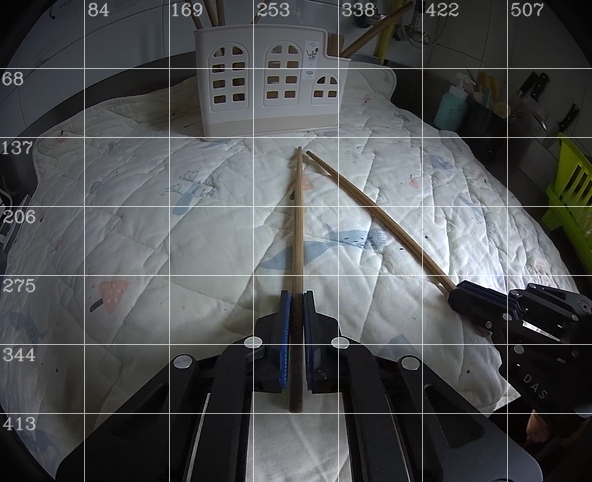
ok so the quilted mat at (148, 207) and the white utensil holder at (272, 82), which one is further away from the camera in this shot white utensil holder
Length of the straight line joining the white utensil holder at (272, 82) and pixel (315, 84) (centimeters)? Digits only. 5.6
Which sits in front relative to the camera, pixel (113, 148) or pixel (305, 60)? pixel (305, 60)
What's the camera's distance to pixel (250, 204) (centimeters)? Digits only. 17.8
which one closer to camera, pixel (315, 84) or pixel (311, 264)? pixel (311, 264)
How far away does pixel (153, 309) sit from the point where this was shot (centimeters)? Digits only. 11.5
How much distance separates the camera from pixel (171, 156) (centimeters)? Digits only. 22.3
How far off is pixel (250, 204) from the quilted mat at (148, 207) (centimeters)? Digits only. 9.5
